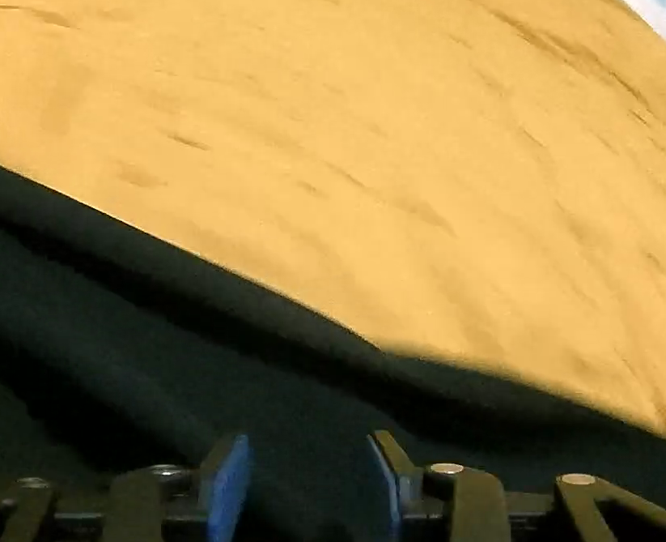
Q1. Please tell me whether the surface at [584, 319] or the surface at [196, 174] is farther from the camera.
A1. surface at [584, 319]

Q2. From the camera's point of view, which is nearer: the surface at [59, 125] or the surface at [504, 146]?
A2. surface at [59, 125]

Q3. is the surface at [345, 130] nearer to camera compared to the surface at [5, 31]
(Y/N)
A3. N

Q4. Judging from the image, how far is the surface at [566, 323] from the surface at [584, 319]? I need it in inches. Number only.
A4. 1.0

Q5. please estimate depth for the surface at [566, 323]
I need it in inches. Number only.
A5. 14.6

